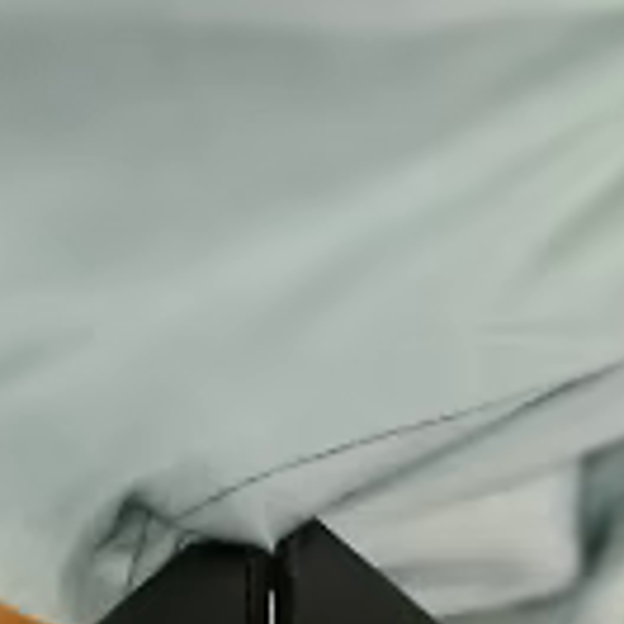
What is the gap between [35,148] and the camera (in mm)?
206

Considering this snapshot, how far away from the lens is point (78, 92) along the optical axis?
20.7 cm

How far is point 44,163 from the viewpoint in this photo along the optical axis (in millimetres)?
208

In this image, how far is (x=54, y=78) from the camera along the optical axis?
203 millimetres

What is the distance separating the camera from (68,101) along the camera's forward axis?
0.677 ft
